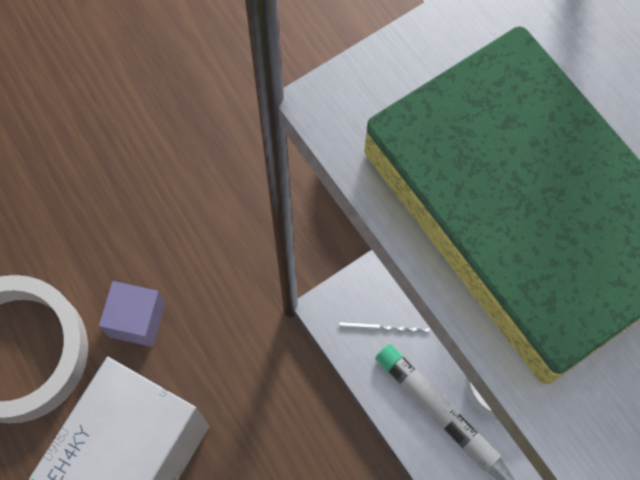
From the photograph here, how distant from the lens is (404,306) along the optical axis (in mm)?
663

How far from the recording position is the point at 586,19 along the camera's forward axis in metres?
0.388

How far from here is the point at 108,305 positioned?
2.123 ft

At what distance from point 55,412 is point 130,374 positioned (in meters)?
0.102

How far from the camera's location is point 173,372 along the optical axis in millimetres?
665

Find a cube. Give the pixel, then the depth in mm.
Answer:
(132, 313), 645 mm

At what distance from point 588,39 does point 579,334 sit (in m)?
0.131

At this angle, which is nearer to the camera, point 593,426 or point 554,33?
point 593,426

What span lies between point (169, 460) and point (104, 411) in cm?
4.9

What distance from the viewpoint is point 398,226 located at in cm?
35.8

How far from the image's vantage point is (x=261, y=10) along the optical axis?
309 mm

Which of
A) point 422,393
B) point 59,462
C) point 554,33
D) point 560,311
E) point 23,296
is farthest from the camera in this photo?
point 23,296

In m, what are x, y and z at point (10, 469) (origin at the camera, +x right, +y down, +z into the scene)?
(-0.206, 0.153, 0.643)

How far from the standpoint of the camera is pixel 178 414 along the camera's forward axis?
0.577 metres

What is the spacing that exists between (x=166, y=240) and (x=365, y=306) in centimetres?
15.2

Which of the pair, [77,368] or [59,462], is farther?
[77,368]

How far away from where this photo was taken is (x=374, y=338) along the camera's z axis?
2.149 feet

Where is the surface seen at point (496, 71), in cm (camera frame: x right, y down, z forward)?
(6.4, -6.1, 35.1)
